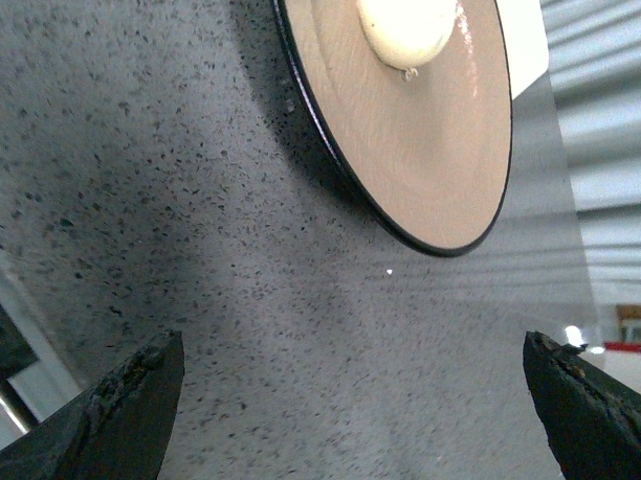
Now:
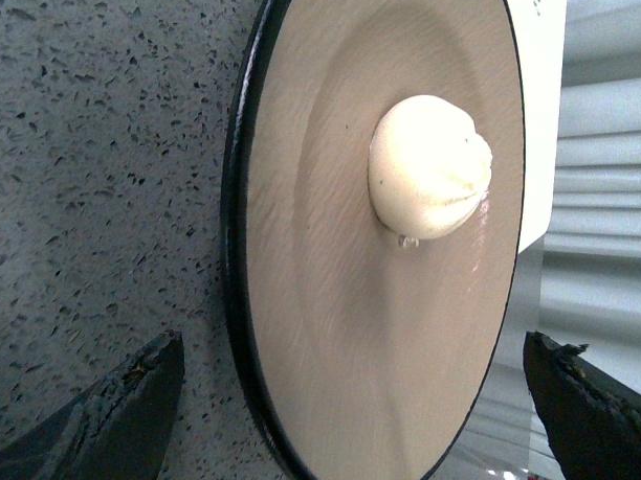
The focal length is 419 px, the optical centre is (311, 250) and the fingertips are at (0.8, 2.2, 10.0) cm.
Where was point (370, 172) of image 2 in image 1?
[362, 19]
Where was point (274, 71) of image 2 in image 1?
out of view
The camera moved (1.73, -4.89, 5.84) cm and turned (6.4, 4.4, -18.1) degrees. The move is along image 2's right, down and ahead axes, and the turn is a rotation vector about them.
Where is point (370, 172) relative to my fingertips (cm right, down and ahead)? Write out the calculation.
Match in image 1: (362, 19)
Lens distortion: small
Without the rotation = (362, 19) rotated by (-6.4, -4.4, 18.1) degrees = (386, 99)
Shift in y = 99 - 172 = -73 px
Pixels from centre = 99 - 250 = -151 px
Depth = (focal length * move down - pixels from centre * move ahead) / shift = (419 * (-4.89) - (-151) * 5.84) / (-73) = (-2048.91 - (-881.84)) / (-73) = -1167.07 / (-73) = 16.0 cm
Right of the camera = (x - centre x) * depth / focal length = (370 - 311) * 16.0 / 419 = 2.3 cm
Down from the camera = (y - centre y) * depth / focal length = (172 - 250) * 16.0 / 419 = -3.0 cm
From the fingertips = (right, down, depth) - fingertips = (2.3, -3.0, 16.0) - (0.8, 2.2, 10.0) = (1.5, -5.2, 6.0) cm
Between the fingers? no
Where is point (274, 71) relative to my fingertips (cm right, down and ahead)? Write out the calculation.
Match in image 1: out of view, so can't triangulate
Estimated depth ~ 8.9 cm
Right of the camera = (x - centre x) * depth / focal length = (274 - 311) * 8.9 / 419 = -0.8 cm
Down from the camera = (y - centre y) * depth / focal length = (71 - 250) * 8.9 / 419 = -3.8 cm
From the fingertips = (right, down, depth) - fingertips = (-0.8, -3.8, 8.9) - (0.8, 2.2, 10.0) = (-1.6, -6.0, -1.1) cm
Between the fingers? no
